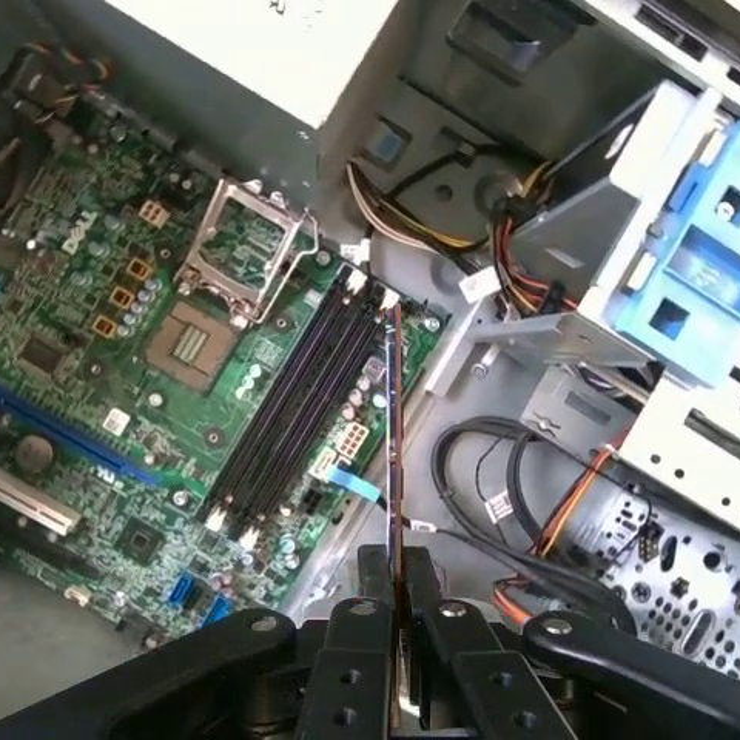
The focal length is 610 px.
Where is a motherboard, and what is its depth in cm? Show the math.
Pixel: (141, 404)
Endpoints: (46, 584), (262, 194)
Apparent size = sqrt((262 - 46)**2 + (584 - 194)**2) = 446 px
Physical size ~ 24.6 cm
Depth = focal length * physical size / apparent size = 610 * 24.6 / 446 = 33.6 cm
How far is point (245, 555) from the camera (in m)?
0.340
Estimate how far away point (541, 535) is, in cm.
31.8
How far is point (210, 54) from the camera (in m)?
0.198
